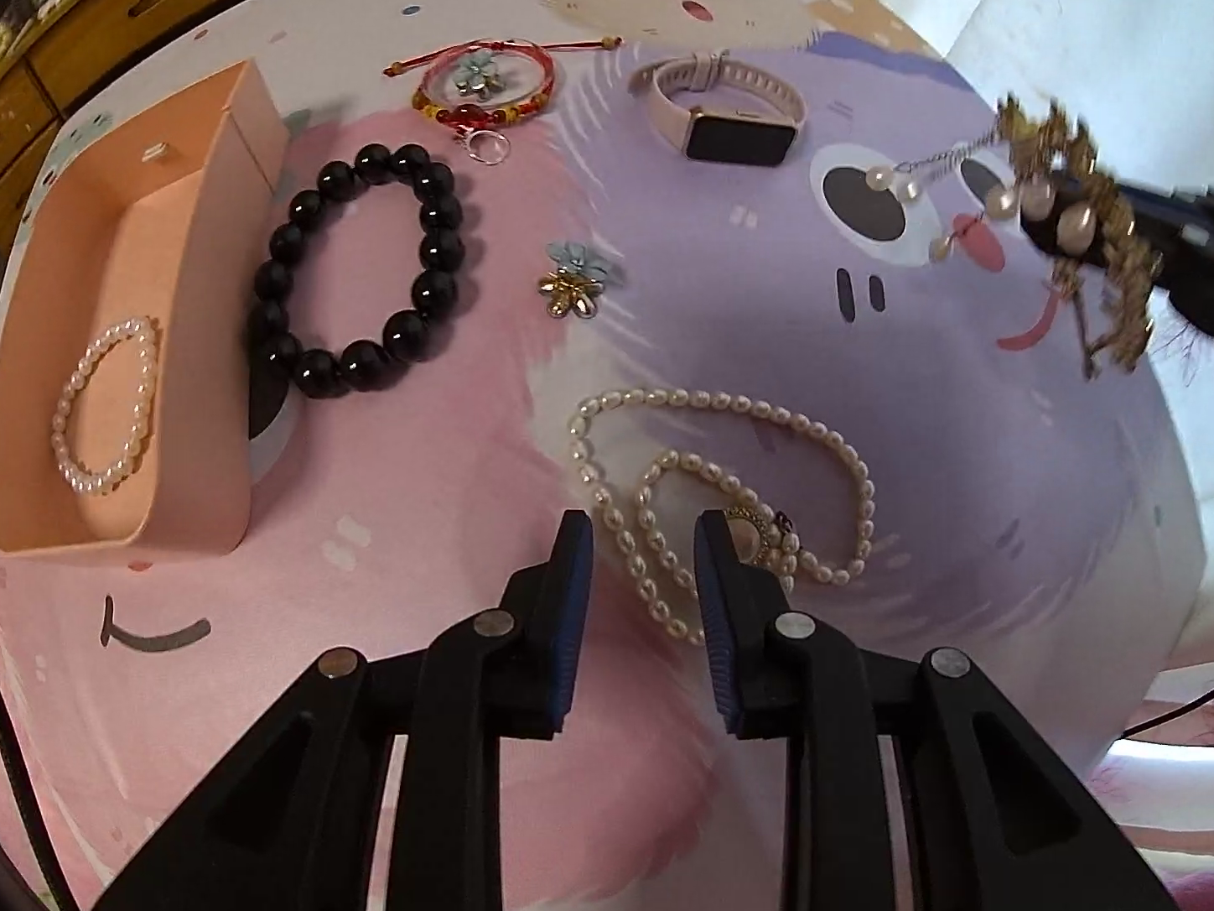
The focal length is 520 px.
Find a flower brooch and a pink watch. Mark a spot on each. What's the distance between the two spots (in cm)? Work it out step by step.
Flower brooch: pixel (584, 273), depth ≈ 16.1 cm
Pink watch: pixel (738, 137), depth ≈ 17.4 cm
Offset in the image plane ≈ 8.0 cm
Depth offset = 17.4 - 16.1 = 1.3 cm
Total distance = √(offset in the image plane² + depth offset²) = √(8.0² + 1.3²) = 8.1 cm
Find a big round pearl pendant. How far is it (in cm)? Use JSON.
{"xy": [780, 549], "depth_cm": 14.1}
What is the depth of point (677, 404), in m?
0.153
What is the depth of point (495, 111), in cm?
17.3
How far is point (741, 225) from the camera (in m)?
0.178
